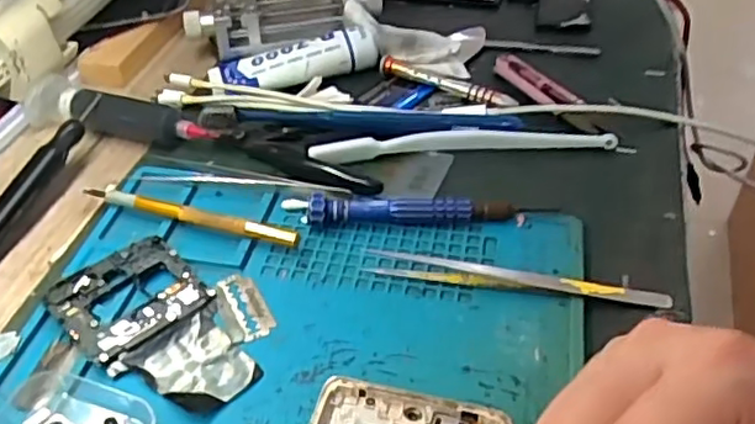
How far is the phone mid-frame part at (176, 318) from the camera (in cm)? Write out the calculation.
Edge pixels: (53, 286), (256, 380)
True span across the line of sight ≈ 10.4 cm
Span in pixels = sqrt((256 - 53)^2 + (380 - 286)^2) = 224 px
Focal length ≈ 730 px
Distance from the camera = focal length * true span / span in pixels = 730 * 10.4 / 224 = 33.9 cm
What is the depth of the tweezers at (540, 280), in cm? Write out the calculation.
Edge pixels: (382, 257), (673, 300)
True span across the line of sight ≈ 13.3 cm
Span in pixels = sqrt((673 - 382)^2 + (300 - 257)^2) = 294 px
Distance from the camera = focal length * true span / span in pixels = 730 * 13.3 / 294 = 33.0 cm
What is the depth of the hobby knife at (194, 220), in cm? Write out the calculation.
Edge pixels: (84, 190), (300, 240)
True span across the line of sight ≈ 11.7 cm
Span in pixels = sqrt((300 - 84)^2 + (240 - 190)^2) = 222 px
Distance from the camera = focal length * true span / span in pixels = 730 * 11.7 / 222 = 38.5 cm
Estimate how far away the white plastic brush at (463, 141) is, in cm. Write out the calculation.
Edge pixels: (308, 151), (613, 134)
True span across the line of sight ≈ 17.3 cm
Span in pixels = sqrt((613 - 308)^2 + (151 - 134)^2) = 305 px
Distance from the camera = focal length * true span / span in pixels = 730 * 17.3 / 305 = 41.4 cm
